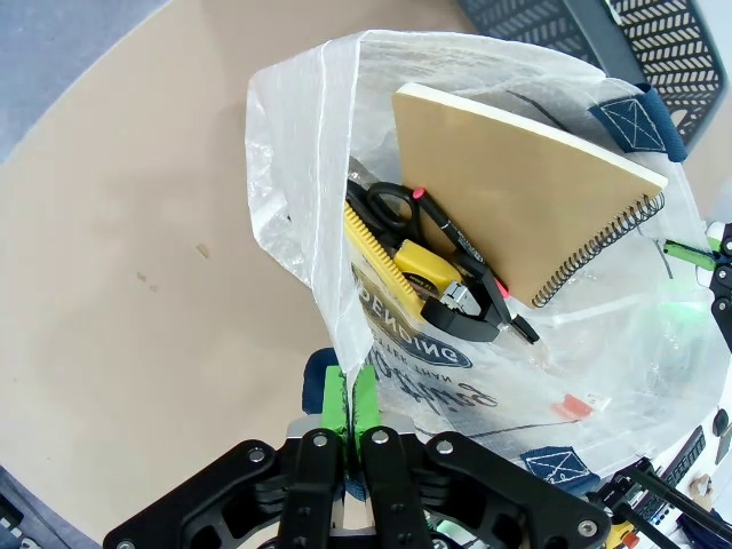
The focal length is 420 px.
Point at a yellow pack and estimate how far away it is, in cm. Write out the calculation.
Location: (421, 262)
Edge pixels: (416, 283), (436, 255)
Size in pixels = √((436 − 416)² + (283 − 255)²) = 34 px
Physical size ≈ 2.3 cm
Depth = focal length × physical size ÷ size in pixels = 420 × 2.3 ÷ 34 = 28.4 cm
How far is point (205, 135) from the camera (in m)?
0.306
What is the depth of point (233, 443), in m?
0.377
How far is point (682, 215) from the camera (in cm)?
18.0
